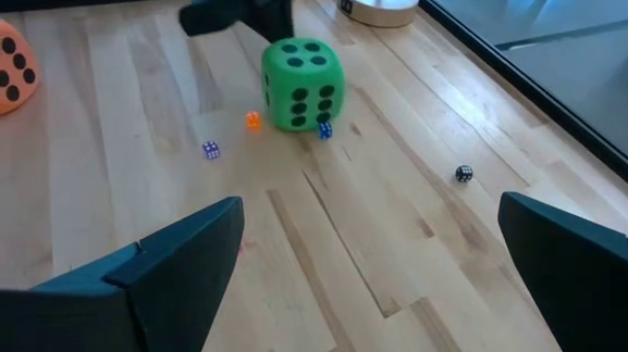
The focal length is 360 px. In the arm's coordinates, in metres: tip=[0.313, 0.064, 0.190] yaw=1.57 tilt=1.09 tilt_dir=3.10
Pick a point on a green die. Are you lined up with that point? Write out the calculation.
Green die: pixel (303, 84)
Spot straight below the gripper: below the image
Error right in the image: about -0.043 m
Error up in the image: about 0.218 m
Image right, in the arm's axes = (cos(yaw), sin(yaw)) = (cos(1.57), sin(1.57)) = (0.001, 1.000)
Image up, in the arm's axes = (-sin(yaw), cos(yaw)) = (-1.000, 0.001)
Move = error right * image right + error up * image up = -0.043 * (0.001, 1.000) + 0.218 * (-1.000, 0.001) = (-0.218, -0.043) m
Goal = tip + move = (0.313, 0.064) + (-0.218, -0.043) = (0.095, 0.021) m
Length of the move = sqrt((-0.218)^2 + (-0.043)^2) = 0.222 m
Lined up (within 0.02 m)? 0.222 >= 0.02, so no
